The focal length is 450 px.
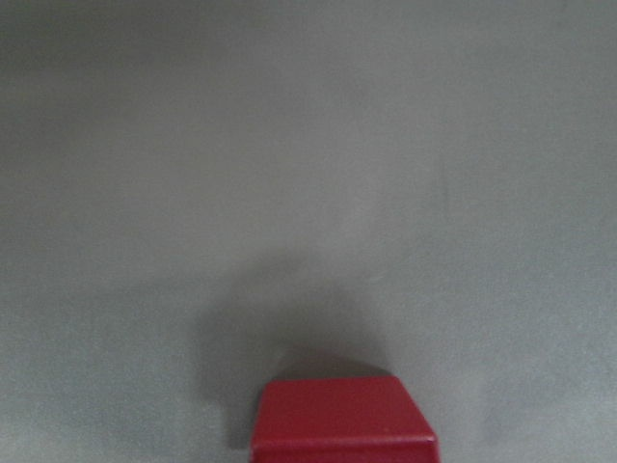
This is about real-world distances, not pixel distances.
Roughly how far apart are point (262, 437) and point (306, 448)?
12 millimetres

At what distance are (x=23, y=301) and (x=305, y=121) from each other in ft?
0.408

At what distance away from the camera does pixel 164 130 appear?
167 mm

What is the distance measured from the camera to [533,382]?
0.556 ft

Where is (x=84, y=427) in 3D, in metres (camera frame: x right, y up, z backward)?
(-0.084, -0.072, -0.167)

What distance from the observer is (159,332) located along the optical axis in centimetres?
16.7

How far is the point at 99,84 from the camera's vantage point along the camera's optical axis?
0.166m

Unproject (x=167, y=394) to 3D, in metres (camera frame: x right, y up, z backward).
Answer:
(-0.053, -0.060, -0.167)

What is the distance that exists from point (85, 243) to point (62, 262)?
0.011m

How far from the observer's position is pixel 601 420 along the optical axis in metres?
0.170

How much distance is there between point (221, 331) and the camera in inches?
6.59

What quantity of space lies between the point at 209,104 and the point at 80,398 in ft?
0.392

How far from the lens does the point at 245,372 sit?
0.168m

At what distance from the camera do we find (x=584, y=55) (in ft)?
0.556

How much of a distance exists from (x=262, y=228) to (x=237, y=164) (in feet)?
0.084

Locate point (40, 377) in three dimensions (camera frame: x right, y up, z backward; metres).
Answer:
(-0.100, -0.053, -0.166)

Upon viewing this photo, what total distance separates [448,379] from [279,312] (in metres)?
0.069

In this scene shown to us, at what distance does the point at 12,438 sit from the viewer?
16.6cm
